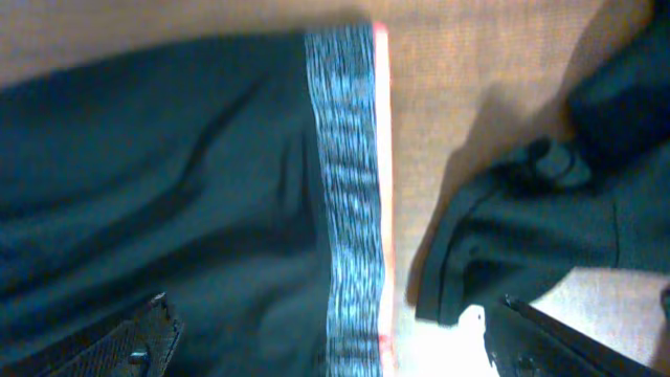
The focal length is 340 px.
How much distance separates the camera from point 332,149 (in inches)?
8.36

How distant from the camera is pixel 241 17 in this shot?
0.214 m

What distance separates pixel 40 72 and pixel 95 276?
14.4 cm

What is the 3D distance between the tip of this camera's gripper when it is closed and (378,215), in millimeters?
120

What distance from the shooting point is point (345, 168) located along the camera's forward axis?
0.696 ft

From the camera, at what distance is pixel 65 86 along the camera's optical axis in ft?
0.743

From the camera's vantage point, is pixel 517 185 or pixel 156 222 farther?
pixel 156 222

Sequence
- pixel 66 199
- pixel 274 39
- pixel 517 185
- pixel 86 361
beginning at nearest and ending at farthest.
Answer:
pixel 86 361 → pixel 517 185 → pixel 274 39 → pixel 66 199

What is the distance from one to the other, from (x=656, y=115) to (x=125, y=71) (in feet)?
1.023

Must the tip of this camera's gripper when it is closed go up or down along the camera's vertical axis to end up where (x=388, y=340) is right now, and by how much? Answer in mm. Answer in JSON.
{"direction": "down", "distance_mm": 67}

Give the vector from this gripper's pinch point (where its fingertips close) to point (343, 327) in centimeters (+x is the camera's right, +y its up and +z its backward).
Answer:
(0.8, -5.6, -12.7)

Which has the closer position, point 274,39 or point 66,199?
point 274,39

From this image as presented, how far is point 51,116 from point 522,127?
0.308 metres

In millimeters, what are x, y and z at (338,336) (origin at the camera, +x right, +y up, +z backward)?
(4, -98, -224)

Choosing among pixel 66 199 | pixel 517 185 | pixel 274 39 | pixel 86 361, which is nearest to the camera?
pixel 86 361

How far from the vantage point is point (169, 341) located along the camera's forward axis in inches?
3.70

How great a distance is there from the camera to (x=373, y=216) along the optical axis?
21.1 cm

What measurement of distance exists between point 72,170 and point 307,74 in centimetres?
17.4

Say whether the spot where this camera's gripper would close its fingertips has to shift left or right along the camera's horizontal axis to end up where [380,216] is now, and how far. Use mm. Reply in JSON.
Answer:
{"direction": "right", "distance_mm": 30}

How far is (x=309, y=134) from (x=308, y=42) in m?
0.055

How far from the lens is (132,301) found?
0.777ft

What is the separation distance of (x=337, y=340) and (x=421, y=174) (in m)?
0.122

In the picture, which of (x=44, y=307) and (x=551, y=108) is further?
(x=44, y=307)

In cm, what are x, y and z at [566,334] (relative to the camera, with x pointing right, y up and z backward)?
(4.7, -3.0, -6.8)

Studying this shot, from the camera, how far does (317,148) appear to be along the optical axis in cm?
21.4

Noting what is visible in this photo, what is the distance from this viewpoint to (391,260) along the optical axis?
0.214 m

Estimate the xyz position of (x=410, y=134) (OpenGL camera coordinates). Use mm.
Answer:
(50, 34, -215)
